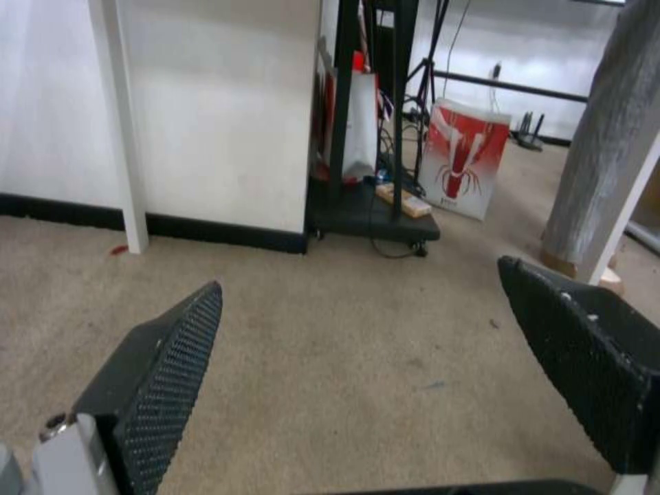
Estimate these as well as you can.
Of the spot at <612, 303> and the spot at <544, 179>, the more distant from the viewpoint is the spot at <544, 179>.
Comparing the spot at <385, 377> with the spot at <295, 164>, the nearer to the camera is the spot at <385, 377>.
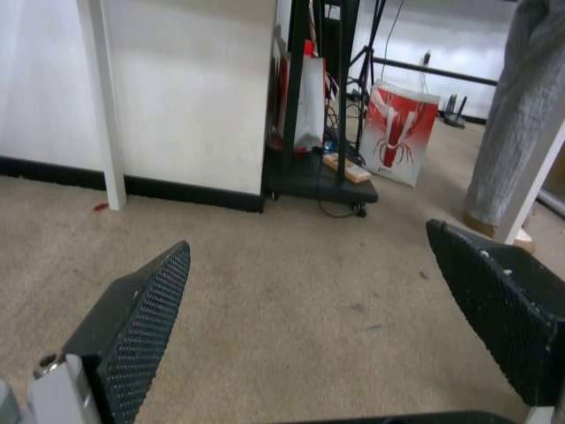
Of the spot at <311, 364> and the spot at <341, 112>, the more distant from the viewpoint is the spot at <341, 112>.
Comparing the spot at <338, 338> with the spot at <399, 121>, the nearer to the camera is the spot at <338, 338>.
